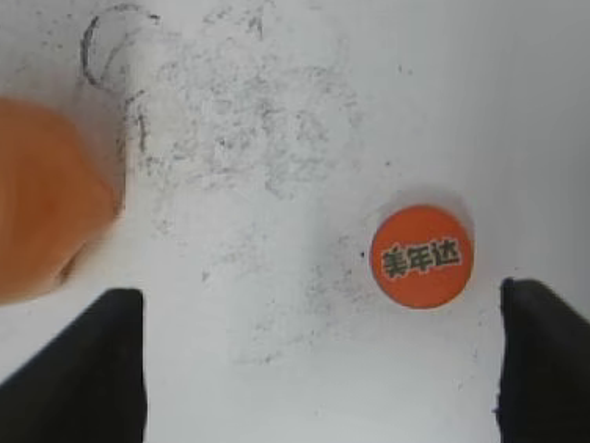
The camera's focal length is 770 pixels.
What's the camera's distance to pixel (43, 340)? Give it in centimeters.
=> I'd say 25.1 cm.
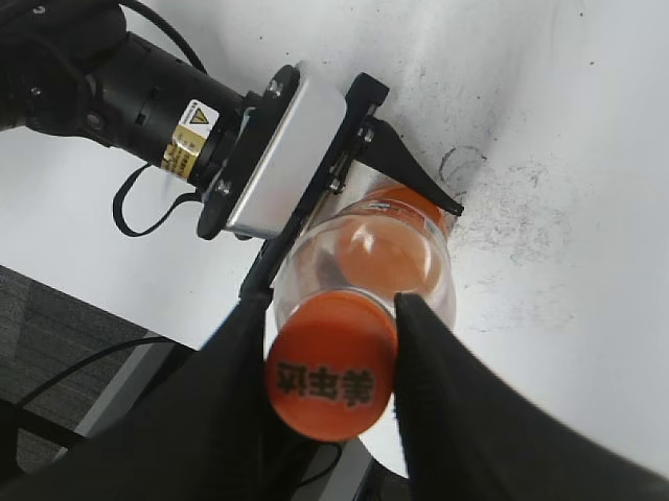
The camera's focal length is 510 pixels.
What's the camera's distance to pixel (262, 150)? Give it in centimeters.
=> I'd say 19.8 cm.
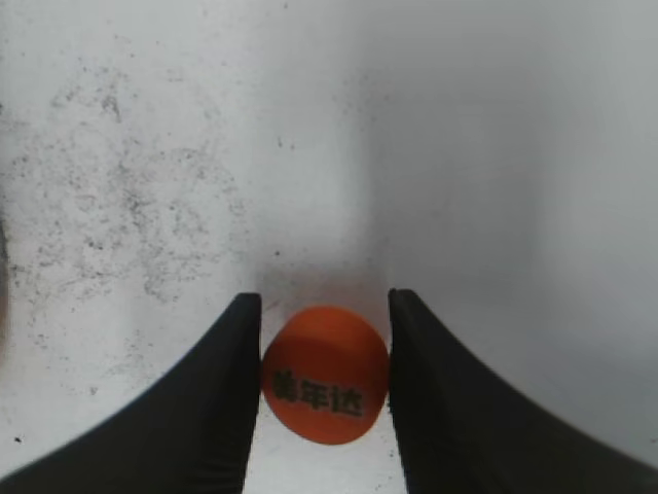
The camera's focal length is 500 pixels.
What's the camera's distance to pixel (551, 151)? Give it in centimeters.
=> I'd say 12.1 cm.
